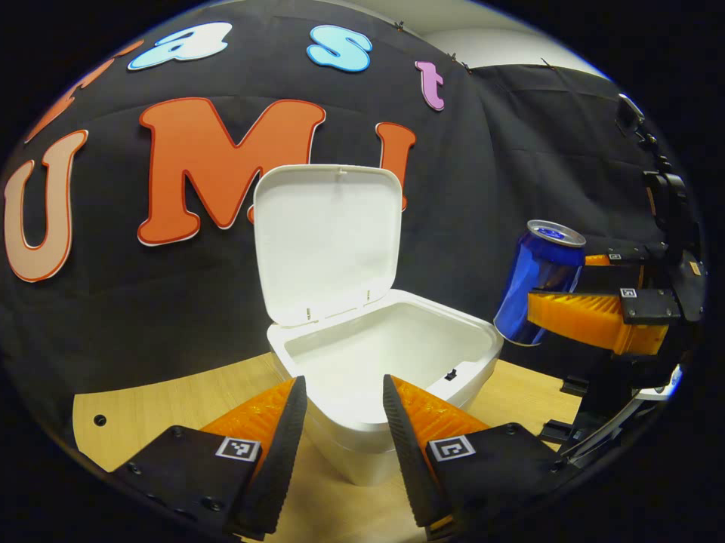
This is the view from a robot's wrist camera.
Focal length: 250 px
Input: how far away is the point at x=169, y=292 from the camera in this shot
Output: 33.4 centimeters
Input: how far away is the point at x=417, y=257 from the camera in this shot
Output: 80.6 centimeters
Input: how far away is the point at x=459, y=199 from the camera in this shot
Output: 74.4 centimeters
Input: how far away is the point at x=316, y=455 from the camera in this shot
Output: 29.6 centimeters
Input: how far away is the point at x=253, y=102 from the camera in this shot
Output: 30.4 centimeters
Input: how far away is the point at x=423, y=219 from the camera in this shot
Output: 76.6 centimeters
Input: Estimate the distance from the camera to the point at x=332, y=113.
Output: 42.3 centimeters
